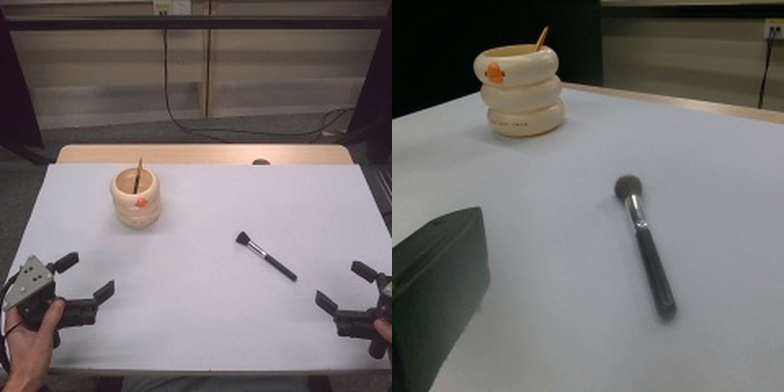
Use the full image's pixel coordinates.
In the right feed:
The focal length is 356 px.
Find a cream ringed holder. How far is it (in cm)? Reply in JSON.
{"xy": [521, 90], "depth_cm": 42.3}
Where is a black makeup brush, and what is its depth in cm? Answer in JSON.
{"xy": [646, 242], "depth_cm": 24.8}
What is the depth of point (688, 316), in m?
0.21
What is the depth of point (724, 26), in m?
1.45
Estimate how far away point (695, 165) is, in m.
0.36
